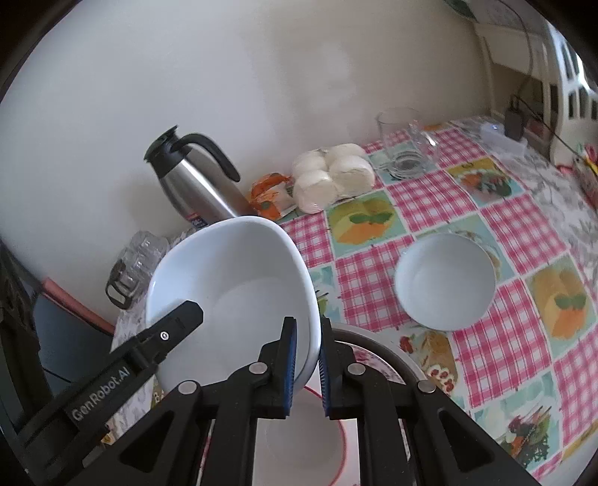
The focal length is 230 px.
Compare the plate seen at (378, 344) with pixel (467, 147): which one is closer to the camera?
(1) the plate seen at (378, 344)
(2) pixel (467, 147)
1
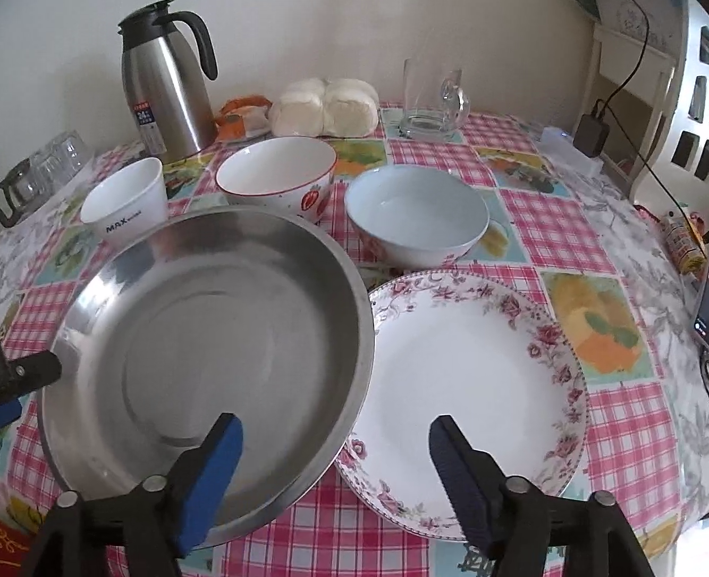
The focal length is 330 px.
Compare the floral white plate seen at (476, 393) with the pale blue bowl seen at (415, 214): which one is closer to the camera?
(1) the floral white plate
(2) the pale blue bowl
1
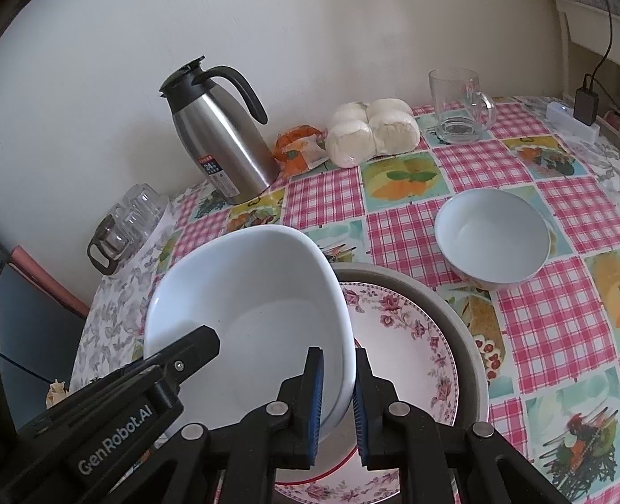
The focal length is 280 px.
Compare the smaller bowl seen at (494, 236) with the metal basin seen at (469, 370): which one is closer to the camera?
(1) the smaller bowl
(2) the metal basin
2
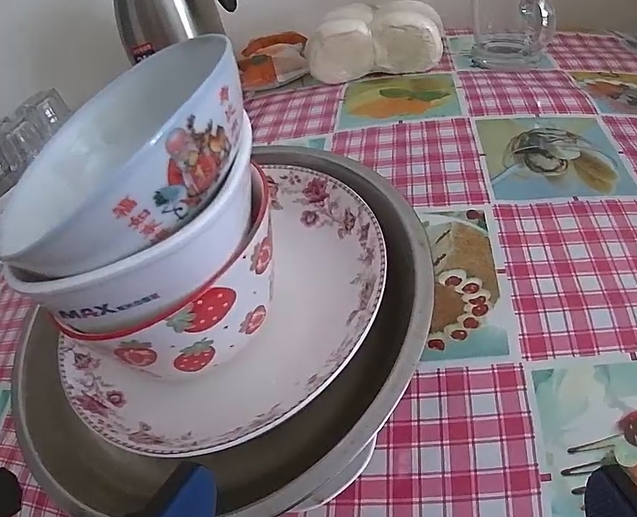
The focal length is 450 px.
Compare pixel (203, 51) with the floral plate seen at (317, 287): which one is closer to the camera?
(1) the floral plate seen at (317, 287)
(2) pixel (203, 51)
2
